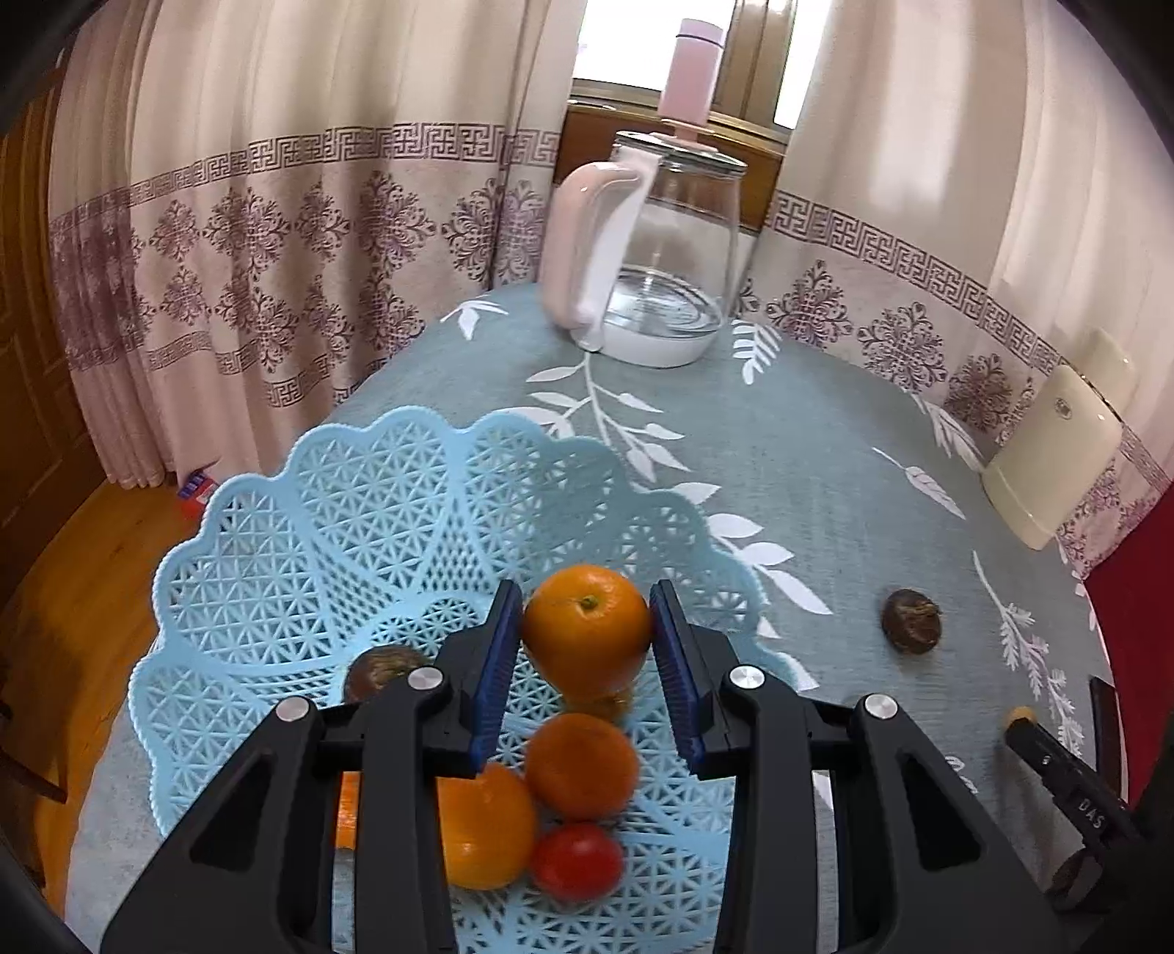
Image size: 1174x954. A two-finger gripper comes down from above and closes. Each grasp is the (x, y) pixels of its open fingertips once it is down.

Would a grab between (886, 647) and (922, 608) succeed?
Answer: Yes

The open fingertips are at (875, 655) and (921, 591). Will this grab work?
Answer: Yes

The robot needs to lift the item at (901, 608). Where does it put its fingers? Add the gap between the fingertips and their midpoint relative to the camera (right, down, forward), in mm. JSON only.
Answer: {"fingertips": [[898, 674], [911, 582]], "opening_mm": 75, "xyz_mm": [191, 85, 206]}

